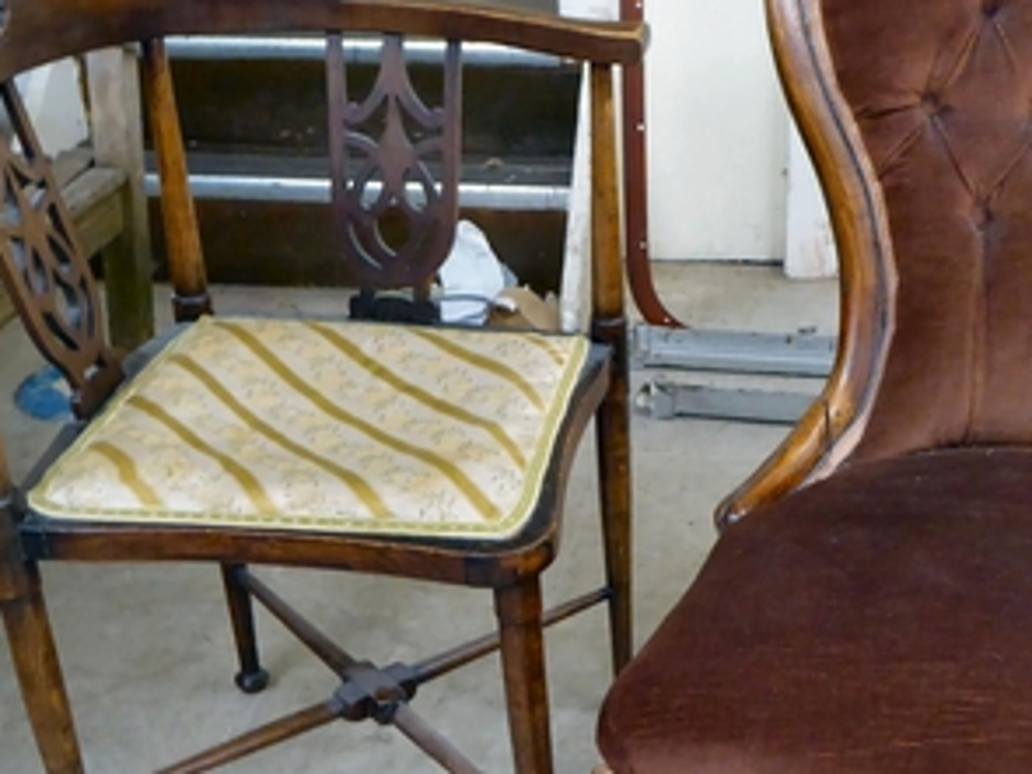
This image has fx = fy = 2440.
Using depth, how far is the surface at 977,96 from the striped seat cushion at pixel 323,432 (metres)? Reply in plain English. Measured in 3D, the distance from the surface at 977,96 to the striped seat cushion at pixel 323,432 is 0.55 m.
The striped seat cushion — depth (metres)? Reply in plain English. Along the camera's viewing axis, the striped seat cushion is 1.79 m out.
Work out how far the surface at 470,488 is from the camera's viewpoint. Give it in metres. Reply in plain English. The camera depth at the surface at 470,488 is 1.71 m.
The surface at 977,96 vs the surface at 911,667: is the first one farther from the camera? yes
how far apart the surface at 470,488 and the surface at 911,667
Give it in metres. Reply in plain English. The Euclidean distance from the surface at 470,488 to the surface at 911,667 measures 0.34 m.
What's the camera's distance to the surface at 127,481 (metres)? Reply in plain English. In camera coordinates, the surface at 127,481 has a depth of 1.73 m.
